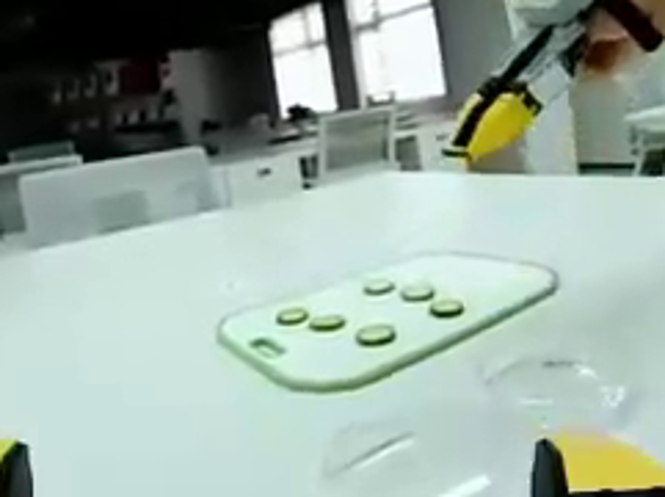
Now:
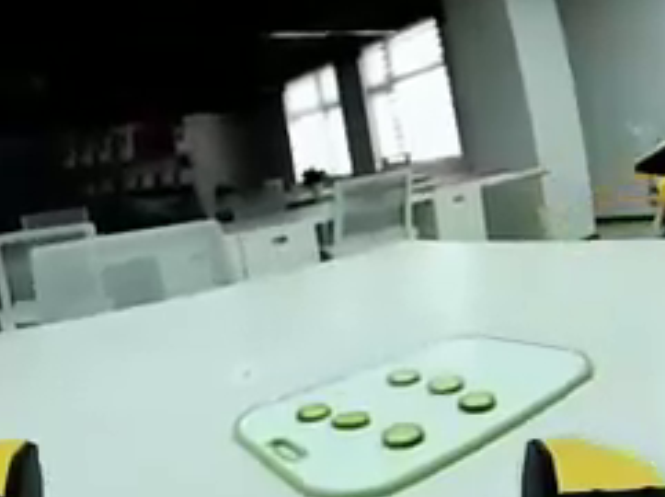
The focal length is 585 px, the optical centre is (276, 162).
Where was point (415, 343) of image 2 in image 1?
[390, 258]
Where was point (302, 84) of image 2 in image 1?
[288, 21]
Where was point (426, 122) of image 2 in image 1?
[411, 61]
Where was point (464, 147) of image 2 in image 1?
[449, 87]
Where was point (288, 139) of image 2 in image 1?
[273, 75]
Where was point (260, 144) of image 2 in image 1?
[246, 80]
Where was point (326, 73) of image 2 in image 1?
[313, 11]
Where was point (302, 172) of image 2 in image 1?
[287, 108]
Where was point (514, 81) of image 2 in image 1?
[500, 24]
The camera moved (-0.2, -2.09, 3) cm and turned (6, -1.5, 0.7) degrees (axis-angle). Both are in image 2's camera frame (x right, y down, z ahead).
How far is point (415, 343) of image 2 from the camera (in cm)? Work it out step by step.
Match in image 1: (390, 258)
Lens distortion: too large to triangulate
Depth ≈ 62.2 cm
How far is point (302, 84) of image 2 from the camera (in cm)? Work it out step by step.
Match in image 1: (288, 21)
Lens distortion: small
With the camera's turn undone = (288, 21) rotated by (-6, 1.5, -0.7) degrees = (302, 84)
Disparity in x = 302 − 302 = 0 px, too small to triangulate
Depth ≈ 523.2 cm
